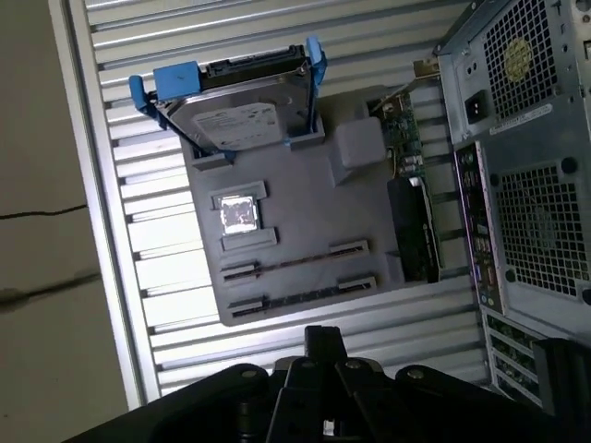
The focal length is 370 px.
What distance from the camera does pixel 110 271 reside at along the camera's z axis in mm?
375

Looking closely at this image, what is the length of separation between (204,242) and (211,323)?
8.6cm

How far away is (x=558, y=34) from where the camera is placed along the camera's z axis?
213 millimetres

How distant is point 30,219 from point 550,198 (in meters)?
1.39

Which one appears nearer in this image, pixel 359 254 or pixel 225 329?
pixel 359 254

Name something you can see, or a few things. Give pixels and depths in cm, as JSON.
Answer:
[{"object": "floor", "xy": [38, 184], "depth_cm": 116.8}, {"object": "computer case", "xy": [526, 110], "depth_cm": 25.1}, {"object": "card", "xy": [412, 227], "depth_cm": 30.9}, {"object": "slatted metal table", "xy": [147, 277], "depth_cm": 37.7}, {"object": "ram", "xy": [303, 293], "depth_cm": 37.0}, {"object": "small square chip", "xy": [237, 213], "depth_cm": 35.7}]

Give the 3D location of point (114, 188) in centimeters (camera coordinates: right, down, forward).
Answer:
(-18.7, -3.8, 37.5)

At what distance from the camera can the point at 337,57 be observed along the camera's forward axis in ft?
1.22

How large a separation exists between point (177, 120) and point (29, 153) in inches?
47.89

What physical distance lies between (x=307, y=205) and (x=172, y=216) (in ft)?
0.46

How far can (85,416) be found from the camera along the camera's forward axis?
47.05 inches

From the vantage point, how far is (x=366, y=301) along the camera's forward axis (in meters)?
0.38

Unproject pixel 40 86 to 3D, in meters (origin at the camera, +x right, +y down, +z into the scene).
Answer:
(-0.823, -0.447, 1.160)

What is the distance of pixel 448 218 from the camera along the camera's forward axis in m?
0.38

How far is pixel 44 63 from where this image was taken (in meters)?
1.16

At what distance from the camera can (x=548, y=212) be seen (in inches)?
9.74

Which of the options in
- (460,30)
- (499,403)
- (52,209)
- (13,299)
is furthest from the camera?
(52,209)

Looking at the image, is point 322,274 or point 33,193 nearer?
point 322,274
